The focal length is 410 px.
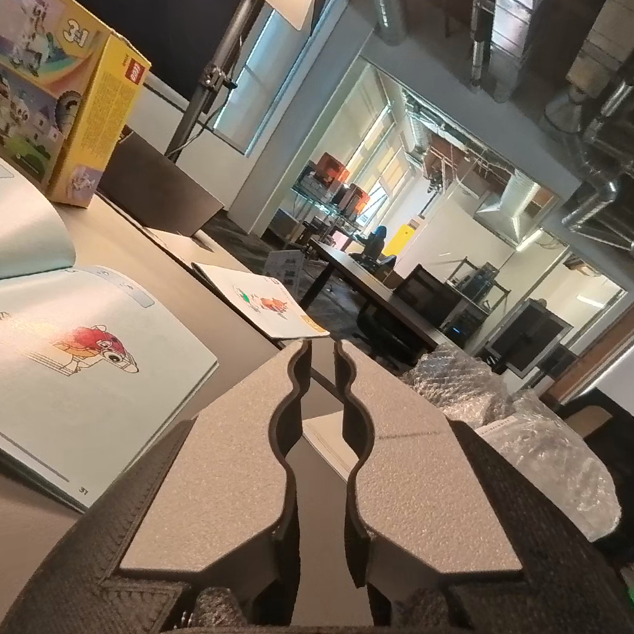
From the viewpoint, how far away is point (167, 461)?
0.081 metres

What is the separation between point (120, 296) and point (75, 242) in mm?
102

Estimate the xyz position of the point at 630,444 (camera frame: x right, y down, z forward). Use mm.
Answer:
(1249, 524, 1532)

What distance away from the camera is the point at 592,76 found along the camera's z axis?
3.414 m

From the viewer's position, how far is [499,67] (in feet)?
13.523

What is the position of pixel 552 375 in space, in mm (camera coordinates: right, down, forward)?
(2458, 666, 4144)

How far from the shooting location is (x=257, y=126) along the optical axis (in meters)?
5.204

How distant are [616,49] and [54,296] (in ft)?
12.922

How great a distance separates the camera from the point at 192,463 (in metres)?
0.081

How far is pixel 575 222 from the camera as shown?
192.66 inches

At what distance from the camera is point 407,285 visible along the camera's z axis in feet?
10.694

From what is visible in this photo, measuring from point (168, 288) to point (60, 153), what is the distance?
13.6 cm

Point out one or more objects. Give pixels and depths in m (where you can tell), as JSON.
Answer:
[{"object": "open instruction booklet", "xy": [13, 356], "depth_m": 0.177}, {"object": "smaller leaflet", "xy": [265, 309]}, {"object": "lego box", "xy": [13, 47], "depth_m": 0.374}]

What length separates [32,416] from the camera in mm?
160
